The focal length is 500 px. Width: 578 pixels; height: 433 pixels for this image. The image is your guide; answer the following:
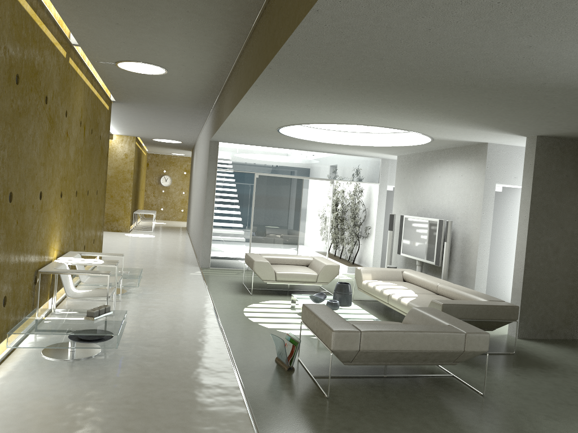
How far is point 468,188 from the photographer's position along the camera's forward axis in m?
7.99

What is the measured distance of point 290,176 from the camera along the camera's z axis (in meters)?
10.9

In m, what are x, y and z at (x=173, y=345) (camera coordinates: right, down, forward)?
(-1.21, 1.35, 5.23)

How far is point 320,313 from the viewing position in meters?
4.66

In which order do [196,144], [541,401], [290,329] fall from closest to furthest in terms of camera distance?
1. [541,401]
2. [290,329]
3. [196,144]

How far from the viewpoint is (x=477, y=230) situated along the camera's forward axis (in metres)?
7.68

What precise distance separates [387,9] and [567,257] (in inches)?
214

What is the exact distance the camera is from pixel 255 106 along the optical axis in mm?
6033

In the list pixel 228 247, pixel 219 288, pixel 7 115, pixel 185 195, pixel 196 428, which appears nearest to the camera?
pixel 196 428

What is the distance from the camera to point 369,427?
3666mm

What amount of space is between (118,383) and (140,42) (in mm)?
3811

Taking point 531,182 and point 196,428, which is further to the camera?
point 531,182

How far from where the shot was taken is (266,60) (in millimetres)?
4195

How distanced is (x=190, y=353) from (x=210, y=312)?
1.75m

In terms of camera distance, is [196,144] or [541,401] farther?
[196,144]

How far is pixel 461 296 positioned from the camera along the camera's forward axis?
21.6 feet

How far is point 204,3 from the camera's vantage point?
447 cm

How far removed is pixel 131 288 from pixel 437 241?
16.6 ft

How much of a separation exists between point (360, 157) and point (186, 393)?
26.9 ft

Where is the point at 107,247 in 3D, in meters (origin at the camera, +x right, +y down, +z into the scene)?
(-4.65, 0.79, 12.83)

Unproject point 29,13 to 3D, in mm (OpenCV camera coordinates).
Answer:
(-2300, -1805, 4440)

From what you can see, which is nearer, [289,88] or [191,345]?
[289,88]

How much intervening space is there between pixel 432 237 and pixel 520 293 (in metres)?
2.09
